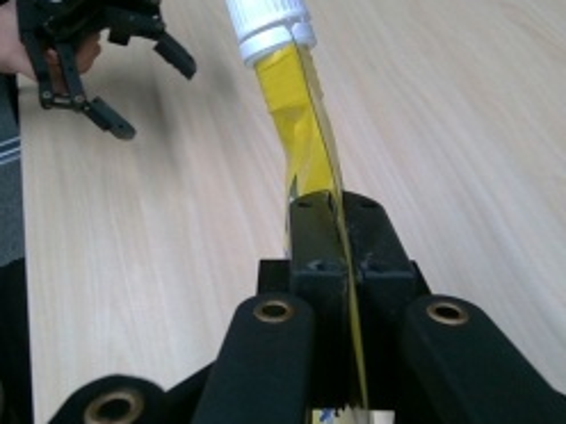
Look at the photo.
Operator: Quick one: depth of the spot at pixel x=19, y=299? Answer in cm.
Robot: 51.0 centimetres
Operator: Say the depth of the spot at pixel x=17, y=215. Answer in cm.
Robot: 125.2 centimetres
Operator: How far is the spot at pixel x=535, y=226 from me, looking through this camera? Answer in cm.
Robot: 35.5 centimetres
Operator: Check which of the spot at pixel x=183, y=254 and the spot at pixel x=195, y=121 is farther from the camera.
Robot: the spot at pixel x=195, y=121
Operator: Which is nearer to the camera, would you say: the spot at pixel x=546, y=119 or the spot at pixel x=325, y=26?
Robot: the spot at pixel x=546, y=119
